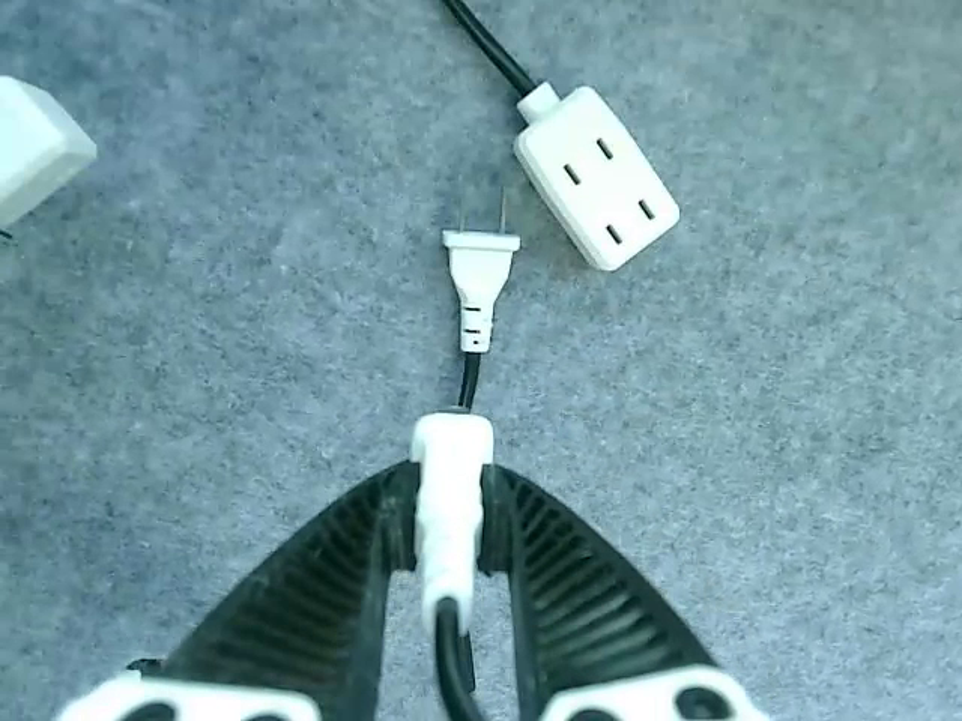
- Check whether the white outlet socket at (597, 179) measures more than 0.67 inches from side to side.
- yes
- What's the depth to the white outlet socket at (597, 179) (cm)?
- 20.2 centimeters
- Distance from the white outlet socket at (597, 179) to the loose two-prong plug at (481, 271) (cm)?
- 4.5 centimeters
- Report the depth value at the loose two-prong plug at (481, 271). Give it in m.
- 0.214 meters
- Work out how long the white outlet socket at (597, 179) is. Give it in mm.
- 57 millimeters
